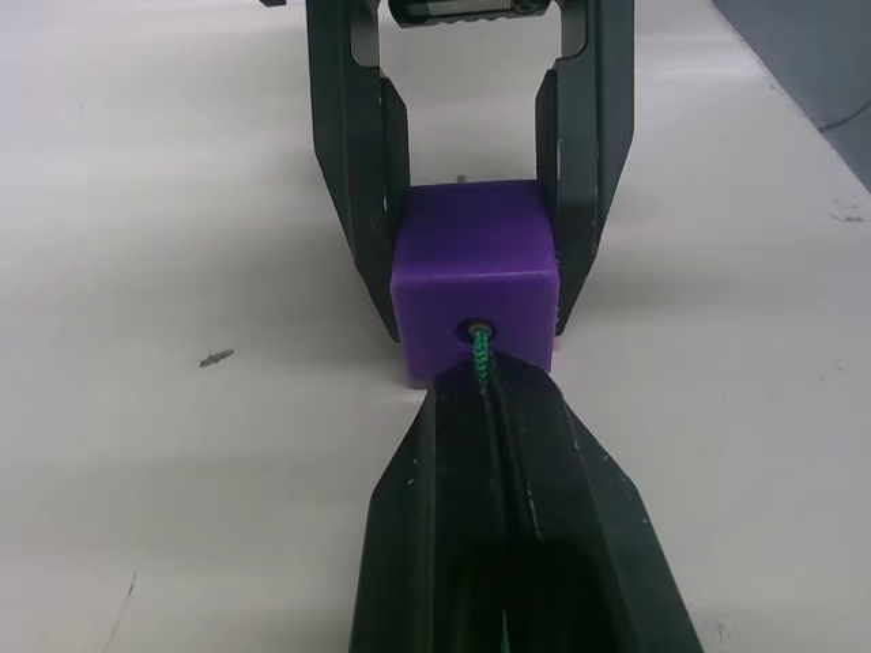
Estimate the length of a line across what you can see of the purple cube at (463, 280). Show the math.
Actual span ≈ 2.9 cm
Endpoints: (389, 289), (558, 270)
Span in pixels = sqrt((558 - 389)^2 + (289 - 270)^2) = 170 px
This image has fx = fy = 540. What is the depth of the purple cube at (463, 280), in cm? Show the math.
Distance from the camera = focal length * actual span / span in pixels = 540 * 2.9 / 170 = 9.2 cm
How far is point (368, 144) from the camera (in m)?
0.098
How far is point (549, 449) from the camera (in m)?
0.067
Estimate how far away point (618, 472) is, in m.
0.067
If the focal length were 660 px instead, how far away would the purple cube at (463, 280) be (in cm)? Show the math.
Distance from the camera = focal length * actual span / span in pixels = 660 * 2.9 / 170 = 11.3 cm
